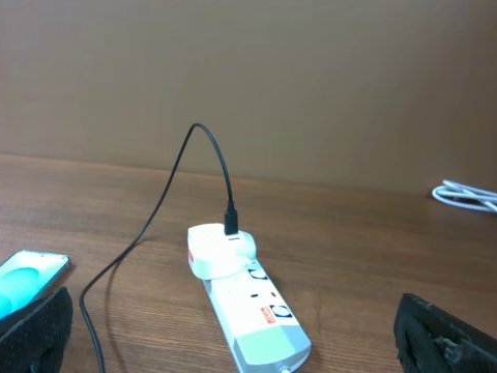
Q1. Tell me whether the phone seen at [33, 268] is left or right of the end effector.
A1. left

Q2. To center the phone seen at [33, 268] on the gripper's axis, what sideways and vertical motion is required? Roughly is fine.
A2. 22 centimeters to the left, 16 centimeters down

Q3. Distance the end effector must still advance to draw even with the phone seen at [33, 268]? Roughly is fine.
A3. ~22 centimeters

